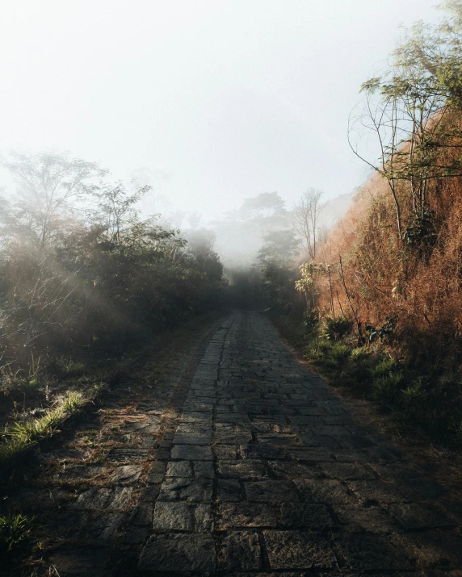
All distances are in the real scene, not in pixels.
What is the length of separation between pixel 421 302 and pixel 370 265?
2356 mm

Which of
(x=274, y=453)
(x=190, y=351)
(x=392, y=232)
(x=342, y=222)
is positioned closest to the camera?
(x=274, y=453)

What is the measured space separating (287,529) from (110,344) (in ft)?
21.1

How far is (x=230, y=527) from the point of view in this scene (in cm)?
221

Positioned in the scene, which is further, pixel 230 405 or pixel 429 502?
pixel 230 405

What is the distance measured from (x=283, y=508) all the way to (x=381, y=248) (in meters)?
6.72

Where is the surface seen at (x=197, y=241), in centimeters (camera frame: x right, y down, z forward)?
(-298, -417, 2941)

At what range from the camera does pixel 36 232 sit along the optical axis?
22.1 m

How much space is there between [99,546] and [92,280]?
7011 mm

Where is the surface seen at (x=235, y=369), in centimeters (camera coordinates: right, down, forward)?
(10, 174, 714)

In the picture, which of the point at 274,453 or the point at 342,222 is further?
the point at 342,222

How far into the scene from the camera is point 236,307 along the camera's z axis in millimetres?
37531

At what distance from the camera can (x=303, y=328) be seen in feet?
42.5

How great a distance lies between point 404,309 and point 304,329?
21.0ft

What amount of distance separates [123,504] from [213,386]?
3.37m

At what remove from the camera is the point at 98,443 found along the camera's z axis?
3436 mm

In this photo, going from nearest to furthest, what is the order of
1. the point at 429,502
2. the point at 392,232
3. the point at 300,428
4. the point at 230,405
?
the point at 429,502
the point at 300,428
the point at 230,405
the point at 392,232

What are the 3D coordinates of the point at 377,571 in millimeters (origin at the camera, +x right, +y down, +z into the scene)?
(834, 1612, 1881)

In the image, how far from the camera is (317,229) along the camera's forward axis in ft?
57.0

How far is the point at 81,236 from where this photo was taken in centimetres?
907

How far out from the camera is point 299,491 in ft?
8.72

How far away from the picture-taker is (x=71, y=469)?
290 centimetres
